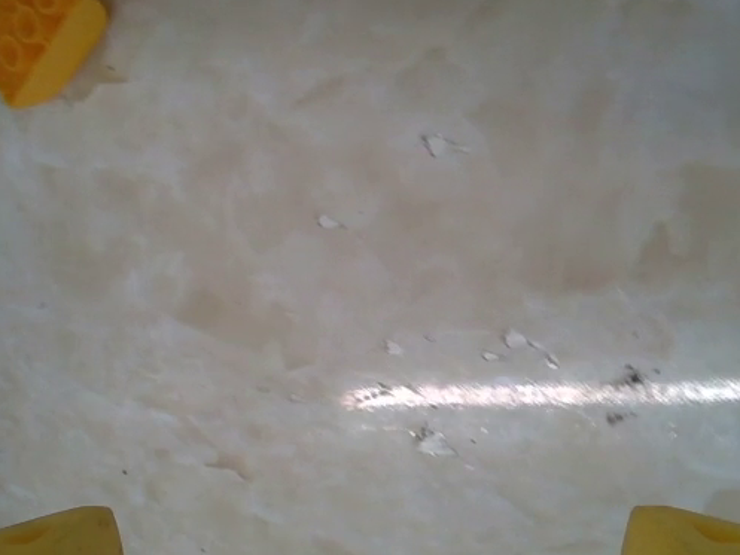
nearest pick (the spot at column 134, row 87, the spot at column 685, row 21): The spot at column 685, row 21.
depth at the spot at column 457, row 406: 9 inches.
depth reading for the spot at column 133, row 302: 11 inches.
range the spot at column 134, row 87 to the spot at column 384, row 512: 8 inches.
true distance the spot at column 685, row 21 to the spot at column 133, row 302: 10 inches.
